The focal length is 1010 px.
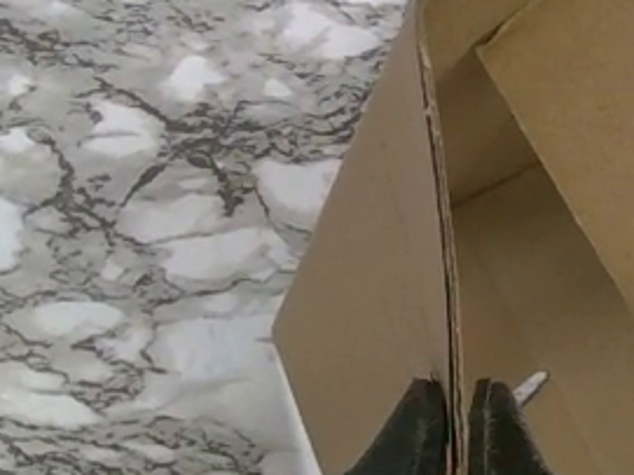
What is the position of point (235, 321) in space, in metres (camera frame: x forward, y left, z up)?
(0.281, 0.021, -0.023)

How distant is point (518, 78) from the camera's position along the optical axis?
0.166 m

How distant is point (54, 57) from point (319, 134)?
0.234 feet

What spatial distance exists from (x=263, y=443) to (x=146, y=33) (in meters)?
0.115

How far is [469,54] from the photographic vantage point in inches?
6.74

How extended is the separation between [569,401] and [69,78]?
0.166 m

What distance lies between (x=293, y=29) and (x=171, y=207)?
0.063 meters

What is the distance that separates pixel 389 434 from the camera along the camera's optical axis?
118 mm

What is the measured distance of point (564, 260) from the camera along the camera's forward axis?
302 millimetres

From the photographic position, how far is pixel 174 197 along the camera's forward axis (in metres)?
0.283

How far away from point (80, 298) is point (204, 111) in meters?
0.060

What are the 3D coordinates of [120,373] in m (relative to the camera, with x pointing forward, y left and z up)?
(0.272, 0.049, -0.035)

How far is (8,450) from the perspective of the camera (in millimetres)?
263

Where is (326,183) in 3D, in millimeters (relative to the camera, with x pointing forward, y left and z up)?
(294, -4, 15)

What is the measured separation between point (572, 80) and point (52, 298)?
159mm

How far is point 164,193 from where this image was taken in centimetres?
28.3

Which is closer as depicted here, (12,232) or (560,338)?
(12,232)

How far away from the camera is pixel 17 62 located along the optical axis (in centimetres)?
28.0

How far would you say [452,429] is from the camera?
0.405 feet
